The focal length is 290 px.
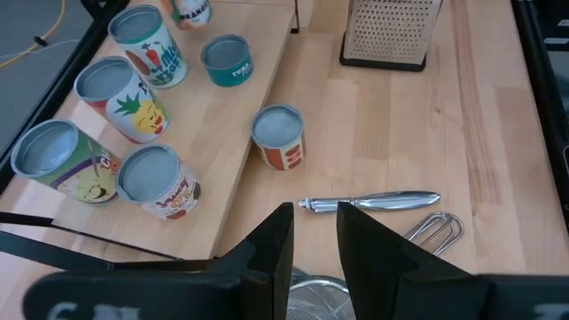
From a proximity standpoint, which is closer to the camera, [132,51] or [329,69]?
[132,51]

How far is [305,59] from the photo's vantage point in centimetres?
46.5

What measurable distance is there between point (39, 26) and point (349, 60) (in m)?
2.537

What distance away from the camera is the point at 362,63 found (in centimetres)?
44.2

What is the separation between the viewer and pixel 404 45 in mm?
407

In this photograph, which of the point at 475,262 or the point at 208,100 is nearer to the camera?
the point at 475,262

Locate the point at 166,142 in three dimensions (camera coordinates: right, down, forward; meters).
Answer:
(-0.151, -0.026, 0.360)

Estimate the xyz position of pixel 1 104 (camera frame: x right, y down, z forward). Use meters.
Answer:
(-1.622, -0.334, 1.619)

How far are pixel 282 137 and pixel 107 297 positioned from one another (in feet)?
1.023

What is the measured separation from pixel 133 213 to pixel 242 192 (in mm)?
125

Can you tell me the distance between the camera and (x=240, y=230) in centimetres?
34.5

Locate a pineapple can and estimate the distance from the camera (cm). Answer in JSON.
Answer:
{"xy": [124, 98], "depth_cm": 29.7}

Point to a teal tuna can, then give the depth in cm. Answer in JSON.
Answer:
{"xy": [226, 60], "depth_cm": 37.9}

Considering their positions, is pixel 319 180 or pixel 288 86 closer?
pixel 319 180

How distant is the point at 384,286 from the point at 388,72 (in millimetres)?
428

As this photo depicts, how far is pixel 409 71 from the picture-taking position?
434 mm

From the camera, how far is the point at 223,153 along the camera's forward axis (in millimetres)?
344

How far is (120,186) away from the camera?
27.0cm

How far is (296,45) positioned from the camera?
1.579ft
